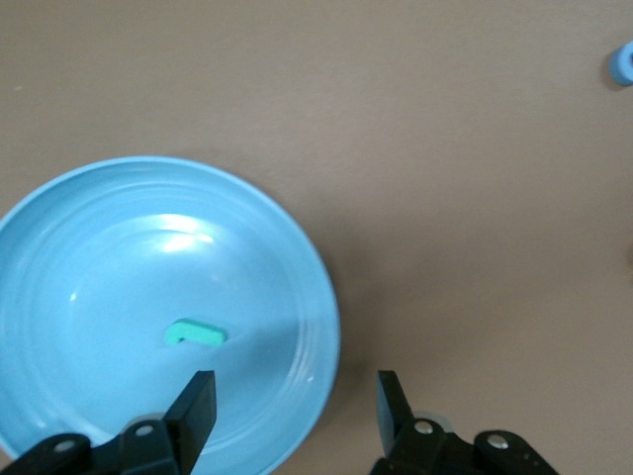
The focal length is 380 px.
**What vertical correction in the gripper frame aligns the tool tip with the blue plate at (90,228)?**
Up by 6.5 centimeters.

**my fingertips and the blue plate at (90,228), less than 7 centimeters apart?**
No.

